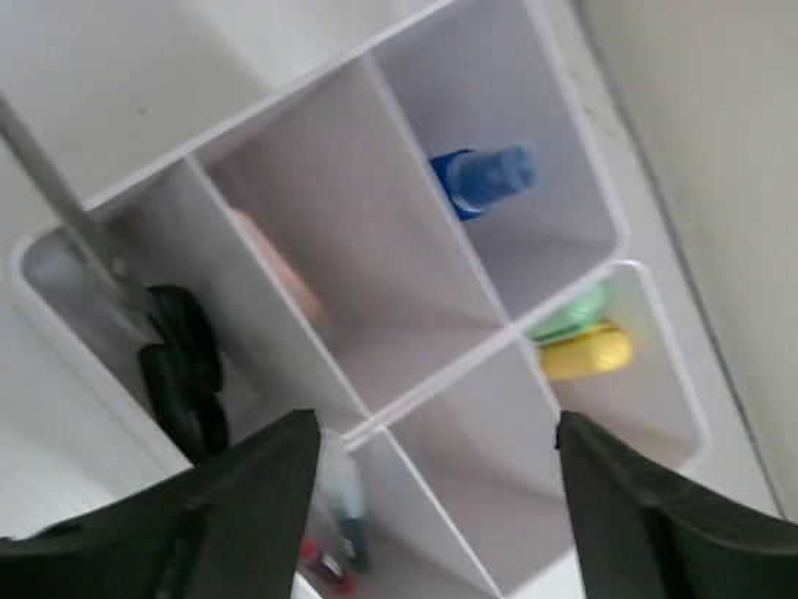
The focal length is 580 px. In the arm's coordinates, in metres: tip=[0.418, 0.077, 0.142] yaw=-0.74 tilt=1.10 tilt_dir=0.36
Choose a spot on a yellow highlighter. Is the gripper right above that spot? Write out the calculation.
Yellow highlighter: at (601, 350)
Where the gripper would land: (353, 414)
Gap right in the image ≈ 0.092 m
Gap up in the image ≈ 0.021 m
Image right, in the arm's axes = (cos(yaw), sin(yaw)) = (cos(-0.74), sin(-0.74)) = (0.738, -0.674)
Image up, in the arm's axes = (-sin(yaw), cos(yaw)) = (0.674, 0.738)
Move = gap right × image right + gap up × image up = 0.092 × (0.738, -0.674) + 0.021 × (0.674, 0.738) = (0.082, -0.047) m
Goal = tip + move = (0.418, 0.077) + (0.082, -0.047) = (0.500, 0.030) m
Length of the move = √(0.082² + (-0.047)²) = 0.095 m
Lined up (within 0.02 m)? 0.095 ≥ 0.02, so no
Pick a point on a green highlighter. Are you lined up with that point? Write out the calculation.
Green highlighter: at (579, 315)
Where the gripper would land: (353, 414)
Gap right in the image ≈ 0.077 m
Gap up in the image ≈ 0.034 m
Image right, in the arm's axes = (cos(yaw), sin(yaw)) = (cos(-0.74), sin(-0.74)) = (0.738, -0.674)
Image up, in the arm's axes = (-sin(yaw), cos(yaw)) = (0.674, 0.738)
Move = gap right × image right + gap up × image up = 0.077 × (0.738, -0.674) + 0.034 × (0.674, 0.738) = (0.080, -0.027) m
Goal = tip + move = (0.418, 0.077) + (0.080, -0.027) = (0.498, 0.050) m
Length of the move = √(0.080² + (-0.027)²) = 0.084 m
Lined up (within 0.02 m)? 0.084 ≥ 0.02, so no
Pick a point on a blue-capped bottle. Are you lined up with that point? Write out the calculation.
Blue-capped bottle: at (478, 179)
Where the gripper would land: (353, 414)
Gap right in the image ≈ 0.025 m
Gap up in the image ≈ 0.073 m
Image right, in the arm's axes = (cos(yaw), sin(yaw)) = (cos(-0.74), sin(-0.74)) = (0.738, -0.674)
Image up, in the arm's axes = (-sin(yaw), cos(yaw)) = (0.674, 0.738)
Move = gap right × image right + gap up × image up = 0.025 × (0.738, -0.674) + 0.073 × (0.674, 0.738) = (0.068, 0.037) m
Goal = tip + move = (0.418, 0.077) + (0.068, 0.037) = (0.486, 0.114) m
Length of the move = √(0.068² + 0.037²) = 0.077 m
Lined up (within 0.02 m)? 0.077 ≥ 0.02, so no
